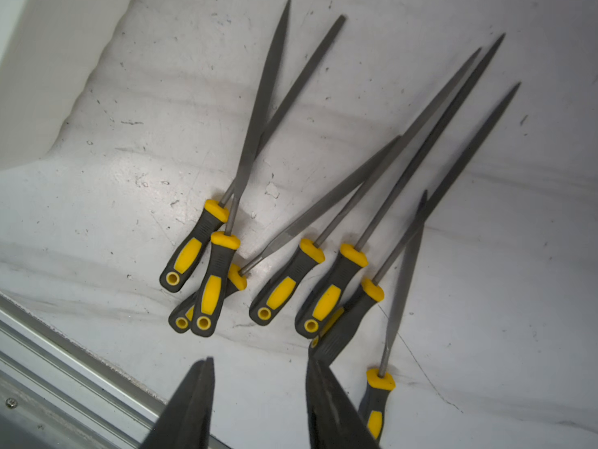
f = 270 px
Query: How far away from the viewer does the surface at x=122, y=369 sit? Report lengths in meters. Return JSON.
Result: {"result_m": 0.201}
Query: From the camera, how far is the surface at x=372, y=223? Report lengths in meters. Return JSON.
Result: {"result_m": 0.166}
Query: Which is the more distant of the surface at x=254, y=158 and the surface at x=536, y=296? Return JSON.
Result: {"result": "surface at x=536, y=296"}
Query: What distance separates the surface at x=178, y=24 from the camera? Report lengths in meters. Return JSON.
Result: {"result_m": 0.134}
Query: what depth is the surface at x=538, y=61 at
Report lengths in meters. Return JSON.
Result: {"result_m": 0.146}
